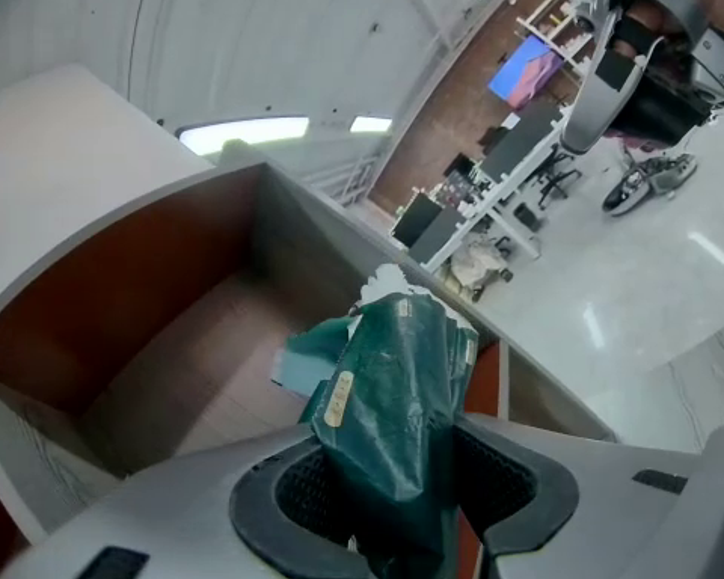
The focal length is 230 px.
What's the z-distance of the spot at (350, 183) from the camera, in m? Answer: 4.28 m
What's the distance to the pack at (392, 418) from the camera position, in m? If something is missing from the image, reply "null". Answer: 0.08 m
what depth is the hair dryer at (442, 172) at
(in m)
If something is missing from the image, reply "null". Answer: null
Quick one: depth of the compartment floor at (198, 358), in m? If something is missing from the image, reply "null". Answer: 0.19 m
Which is the closer of the two, the spot at (582, 266) or the spot at (401, 130)? Answer: The spot at (582, 266)
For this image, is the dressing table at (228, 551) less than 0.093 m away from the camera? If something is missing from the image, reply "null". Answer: null
